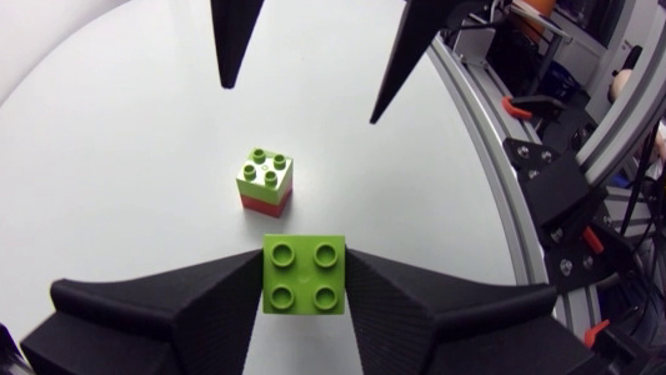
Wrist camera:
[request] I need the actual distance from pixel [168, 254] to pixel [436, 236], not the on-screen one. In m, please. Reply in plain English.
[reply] 0.213 m
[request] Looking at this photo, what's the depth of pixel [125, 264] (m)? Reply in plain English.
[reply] Approximately 0.171 m.
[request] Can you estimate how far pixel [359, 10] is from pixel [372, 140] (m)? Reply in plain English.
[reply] Around 0.394 m, point to point.
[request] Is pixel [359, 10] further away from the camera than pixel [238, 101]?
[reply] yep
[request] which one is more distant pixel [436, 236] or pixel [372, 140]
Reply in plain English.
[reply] I think pixel [372, 140].
